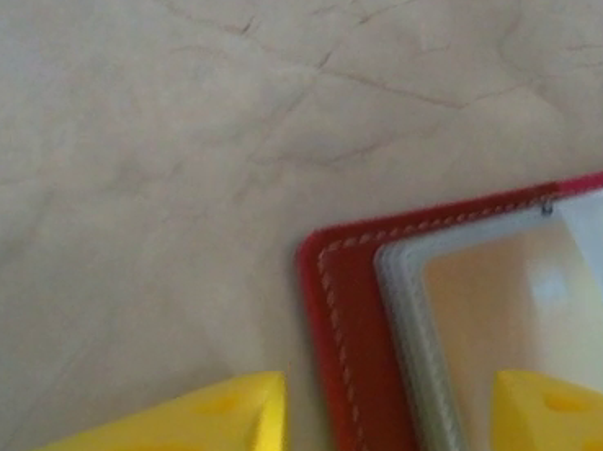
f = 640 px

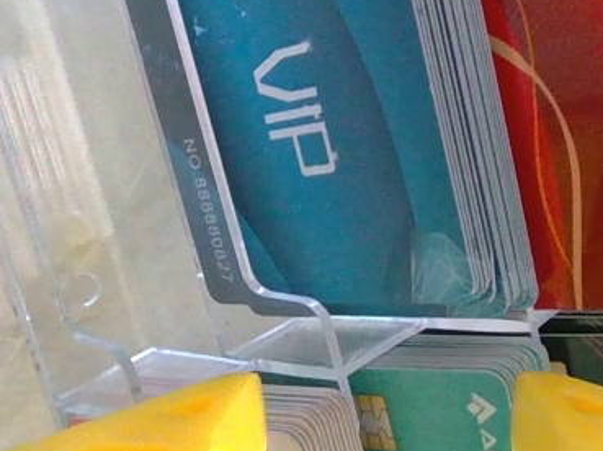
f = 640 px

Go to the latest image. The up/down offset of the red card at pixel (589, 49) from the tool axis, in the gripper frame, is 1.8 in up.
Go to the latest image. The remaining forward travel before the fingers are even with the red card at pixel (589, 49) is 0.9 in.
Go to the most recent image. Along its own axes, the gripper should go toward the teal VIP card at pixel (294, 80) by 0.6 in to the left and 1.6 in up.
